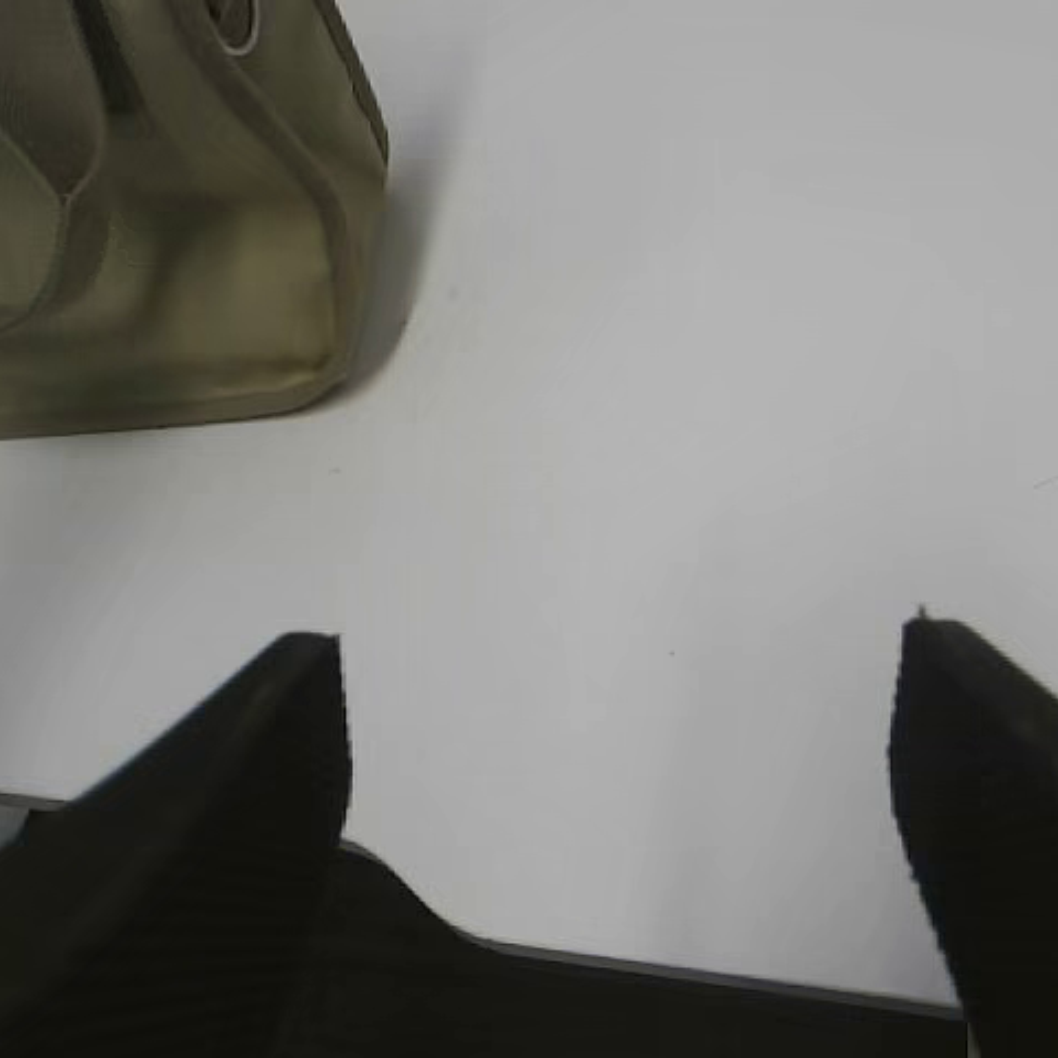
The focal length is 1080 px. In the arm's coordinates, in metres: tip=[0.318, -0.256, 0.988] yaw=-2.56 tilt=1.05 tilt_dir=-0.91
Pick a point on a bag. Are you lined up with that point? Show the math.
Bag: pixel (155, 175)
Where the gripper would land if it went straight down: (716, 1039)
Error right in the image: about -0.171 m
Error up in the image: about 0.255 m
Image right, in the arm's axes = (cos(yaw), sin(yaw)) = (cos(-2.56), sin(-2.56)) = (-0.836, -0.549)
Image up, in the arm's axes = (-sin(yaw), cos(yaw)) = (0.549, -0.836)
Move = error right * image right + error up * image up = -0.171 * (-0.836, -0.549) + 0.255 * (0.549, -0.836) = (0.283, -0.119) m
Target = tip + move = (0.318, -0.256) + (0.283, -0.119) = (0.601, -0.375) m
Distance to move = sqrt(0.283^2 + (-0.119)^2) = 0.307 m
Lined up (within 0.02 m)? 0.307 >= 0.02, so no
